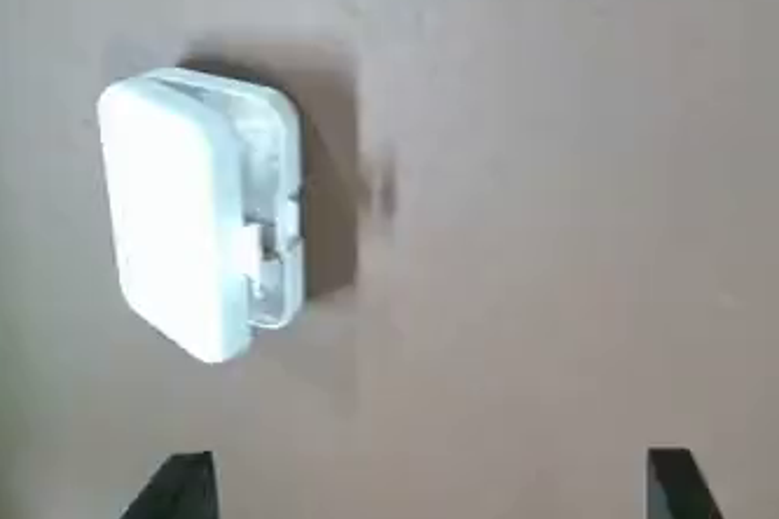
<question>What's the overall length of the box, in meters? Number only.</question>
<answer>0.118</answer>
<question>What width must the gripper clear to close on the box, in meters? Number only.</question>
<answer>0.077</answer>
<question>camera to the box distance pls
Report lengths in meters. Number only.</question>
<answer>0.346</answer>
